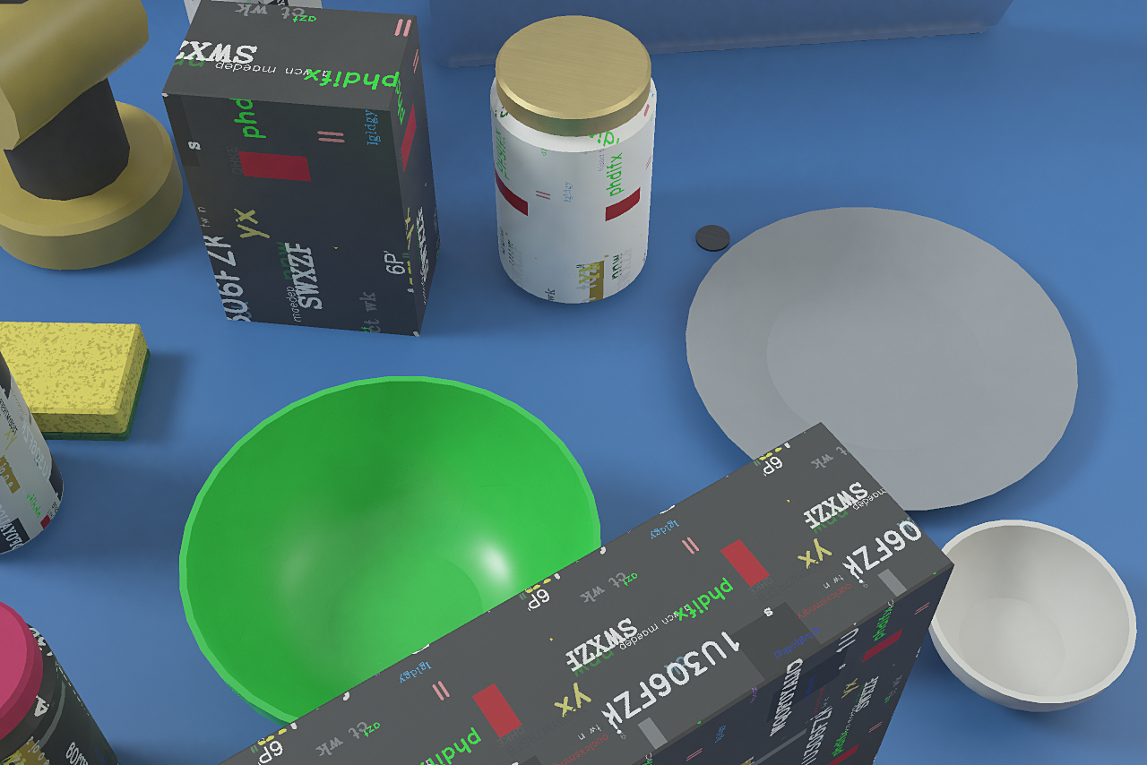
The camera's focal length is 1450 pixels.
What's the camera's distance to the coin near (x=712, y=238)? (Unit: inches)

32.3

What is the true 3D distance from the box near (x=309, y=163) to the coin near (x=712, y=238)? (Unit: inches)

9.7

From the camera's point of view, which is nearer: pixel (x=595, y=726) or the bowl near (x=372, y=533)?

pixel (x=595, y=726)

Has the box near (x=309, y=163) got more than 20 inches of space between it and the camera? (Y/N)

Y

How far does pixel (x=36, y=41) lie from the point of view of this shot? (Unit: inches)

27.7

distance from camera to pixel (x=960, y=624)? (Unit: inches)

26.4

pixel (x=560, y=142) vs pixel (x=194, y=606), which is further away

pixel (x=560, y=142)

